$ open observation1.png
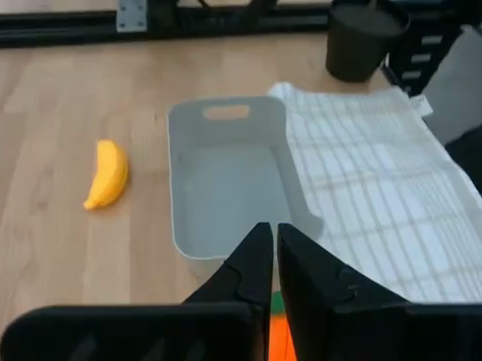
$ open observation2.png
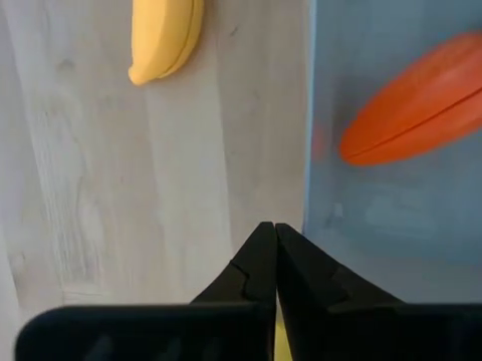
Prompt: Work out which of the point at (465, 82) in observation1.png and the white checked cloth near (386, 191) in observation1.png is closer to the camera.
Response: the white checked cloth near (386, 191) in observation1.png

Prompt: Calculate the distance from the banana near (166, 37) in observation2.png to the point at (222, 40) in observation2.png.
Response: ~3.1cm

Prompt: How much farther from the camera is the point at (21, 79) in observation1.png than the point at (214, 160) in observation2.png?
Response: 30.7cm

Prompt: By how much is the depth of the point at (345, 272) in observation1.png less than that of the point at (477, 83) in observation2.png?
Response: 4.3cm

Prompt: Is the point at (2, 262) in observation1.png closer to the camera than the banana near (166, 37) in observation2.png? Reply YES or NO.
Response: NO

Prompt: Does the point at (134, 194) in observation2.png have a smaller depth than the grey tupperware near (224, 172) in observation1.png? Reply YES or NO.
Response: YES

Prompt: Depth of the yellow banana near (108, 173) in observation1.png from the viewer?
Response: ~37.6cm

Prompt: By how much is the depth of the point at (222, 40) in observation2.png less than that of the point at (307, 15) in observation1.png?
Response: 44.2cm

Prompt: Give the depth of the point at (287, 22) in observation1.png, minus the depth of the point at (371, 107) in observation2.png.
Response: 45.9cm

